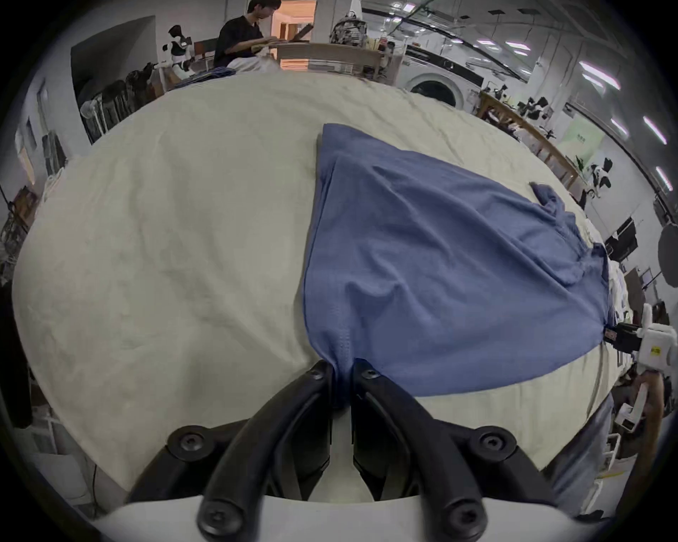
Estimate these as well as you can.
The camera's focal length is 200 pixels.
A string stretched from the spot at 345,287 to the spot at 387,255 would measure 5.2 centimeters.
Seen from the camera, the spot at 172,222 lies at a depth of 12.5 centimeters.
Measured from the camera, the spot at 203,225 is 13.2 centimeters away.
